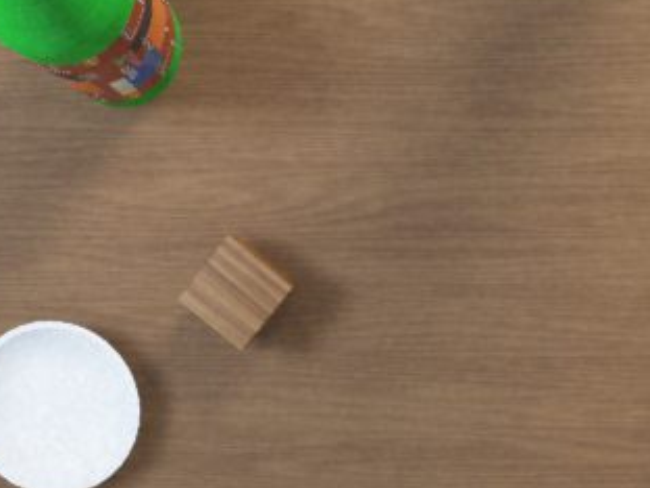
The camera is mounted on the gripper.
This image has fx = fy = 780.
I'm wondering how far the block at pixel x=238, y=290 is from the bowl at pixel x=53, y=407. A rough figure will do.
Approximately 13 centimetres
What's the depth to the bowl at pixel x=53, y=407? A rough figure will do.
Approximately 41 centimetres
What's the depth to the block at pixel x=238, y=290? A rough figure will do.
Approximately 38 centimetres
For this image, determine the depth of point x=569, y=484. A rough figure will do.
Approximately 41 centimetres
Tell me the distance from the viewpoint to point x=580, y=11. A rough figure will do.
Approximately 42 centimetres
